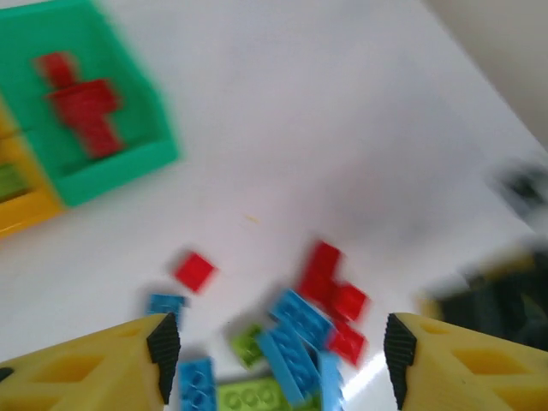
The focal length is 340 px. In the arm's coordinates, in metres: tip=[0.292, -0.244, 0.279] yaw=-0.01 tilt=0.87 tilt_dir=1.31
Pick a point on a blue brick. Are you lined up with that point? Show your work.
Blue brick: pixel (314, 329)
Spot straight below the gripper: (204, 338)
Error right in the image ≈ 0.109 m
Error up in the image ≈ 0.009 m
Image right, in the arm's axes = (cos(yaw), sin(yaw)) = (cos(-0.01), sin(-0.01)) = (1.000, -0.010)
Image up, in the arm's axes = (-sin(yaw), cos(yaw)) = (0.010, 1.000)
Move = error right × image right + error up × image up = 0.109 × (1.000, -0.010) + 0.009 × (0.010, 1.000) = (0.109, 0.008) m
Target = tip + move = (0.292, -0.244) + (0.109, 0.008) = (0.401, -0.236) m
Distance to move = √(0.109² + 0.008²) = 0.109 m
Lined up (within 0.02 m)? 0.109 ≥ 0.02, so no
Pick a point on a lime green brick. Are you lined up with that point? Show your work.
Lime green brick: pixel (244, 346)
Spot straight below the gripper: (204, 338)
Error right in the image ≈ 0.036 m
Error up in the image ≈ -0.007 m
Image right, in the arm's axes = (cos(yaw), sin(yaw)) = (cos(-0.01), sin(-0.01)) = (1.000, -0.010)
Image up, in the arm's axes = (-sin(yaw), cos(yaw)) = (0.010, 1.000)
Move = error right × image right + error up × image up = 0.036 × (1.000, -0.010) + (-0.007) × (0.010, 1.000) = (0.036, -0.007) m
Target = tip + move = (0.292, -0.244) + (0.036, -0.007) = (0.328, -0.251) m
Distance to move = √(0.036² + (-0.007)²) = 0.037 m
Lined up (within 0.02 m)? 0.037 ≥ 0.02, so no
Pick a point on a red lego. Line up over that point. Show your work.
Red lego: pixel (193, 273)
Spot straight below the gripper: (204, 338)
Error right in the image ≈ -0.017 m
Error up in the image ≈ 0.060 m
Image right, in the arm's axes = (cos(yaw), sin(yaw)) = (cos(-0.01), sin(-0.01)) = (1.000, -0.010)
Image up, in the arm's axes = (-sin(yaw), cos(yaw)) = (0.010, 1.000)
Move = error right × image right + error up × image up = -0.017 × (1.000, -0.010) + 0.060 × (0.010, 1.000) = (-0.016, 0.060) m
Target = tip + move = (0.292, -0.244) + (-0.016, 0.060) = (0.276, -0.184) m
Distance to move = √((-0.016)² + 0.060²) = 0.062 m
Lined up before moving (within 0.02 m)? 0.062 ≥ 0.02, so no
